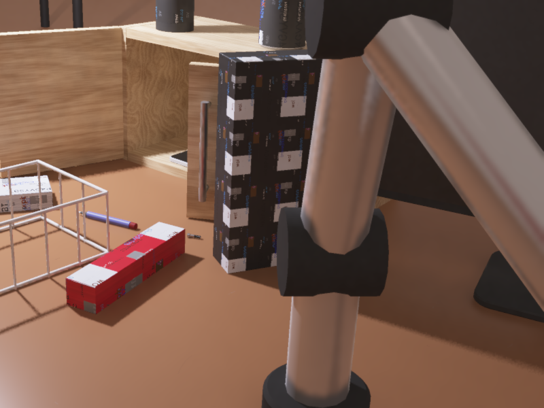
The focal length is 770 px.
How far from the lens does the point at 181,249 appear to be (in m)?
1.04

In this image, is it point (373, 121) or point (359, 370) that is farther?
point (359, 370)

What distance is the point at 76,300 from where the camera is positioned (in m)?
0.90

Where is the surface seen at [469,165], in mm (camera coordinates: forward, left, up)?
(483, -124, 24)

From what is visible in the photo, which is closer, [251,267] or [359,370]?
[359,370]

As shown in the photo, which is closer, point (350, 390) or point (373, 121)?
point (373, 121)

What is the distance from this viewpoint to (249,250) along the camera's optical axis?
3.281 ft

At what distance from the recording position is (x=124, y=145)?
1.37 m

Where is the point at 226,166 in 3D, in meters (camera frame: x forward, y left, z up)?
(0.959, 0.056, 0.046)

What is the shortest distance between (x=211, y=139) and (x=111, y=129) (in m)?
0.31

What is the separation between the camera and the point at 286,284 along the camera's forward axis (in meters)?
0.64

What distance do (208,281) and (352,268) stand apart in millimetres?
374

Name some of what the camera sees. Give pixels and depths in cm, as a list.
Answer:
- box (124, 268): 92.2 cm
- pen (111, 219): 111.7 cm

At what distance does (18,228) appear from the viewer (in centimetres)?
109.0

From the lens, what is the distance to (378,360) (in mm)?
835

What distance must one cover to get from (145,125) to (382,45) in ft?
3.09

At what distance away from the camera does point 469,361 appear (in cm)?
84.3

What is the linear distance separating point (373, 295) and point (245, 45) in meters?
0.65
